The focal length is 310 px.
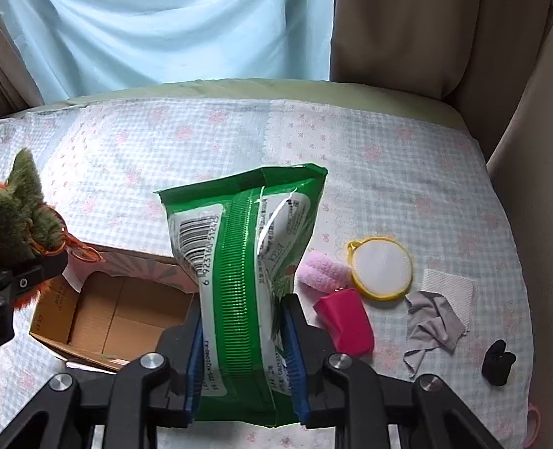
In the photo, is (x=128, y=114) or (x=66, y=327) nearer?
(x=66, y=327)

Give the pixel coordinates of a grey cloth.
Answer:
(435, 324)

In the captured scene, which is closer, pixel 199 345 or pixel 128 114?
pixel 199 345

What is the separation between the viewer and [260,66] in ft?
2.841

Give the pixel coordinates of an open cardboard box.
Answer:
(113,318)

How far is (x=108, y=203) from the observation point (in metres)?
0.511

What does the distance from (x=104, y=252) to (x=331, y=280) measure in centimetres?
31.7

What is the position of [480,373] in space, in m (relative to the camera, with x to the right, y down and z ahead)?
(0.314, 0.219, 0.336)

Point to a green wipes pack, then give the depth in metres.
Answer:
[247,284], 0.091 metres

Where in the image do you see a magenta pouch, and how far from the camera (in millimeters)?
[344,324], 362 millimeters

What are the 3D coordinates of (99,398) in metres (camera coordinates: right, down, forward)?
(-0.043, 0.044, 0.057)

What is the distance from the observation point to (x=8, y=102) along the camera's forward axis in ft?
2.438

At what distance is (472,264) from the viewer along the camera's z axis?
42.9cm

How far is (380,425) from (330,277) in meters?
0.354

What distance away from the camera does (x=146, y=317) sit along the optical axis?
0.395m

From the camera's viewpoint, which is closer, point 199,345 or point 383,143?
point 199,345

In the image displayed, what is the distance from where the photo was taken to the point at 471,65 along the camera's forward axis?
22.27 inches

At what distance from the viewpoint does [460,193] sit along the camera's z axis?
1.639 feet

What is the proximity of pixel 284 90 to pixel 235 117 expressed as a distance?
0.145m

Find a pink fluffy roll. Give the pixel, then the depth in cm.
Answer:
(324, 271), 40.2 cm

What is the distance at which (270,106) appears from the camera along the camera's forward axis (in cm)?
62.7

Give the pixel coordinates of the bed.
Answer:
(153, 145)

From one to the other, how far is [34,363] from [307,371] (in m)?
0.500
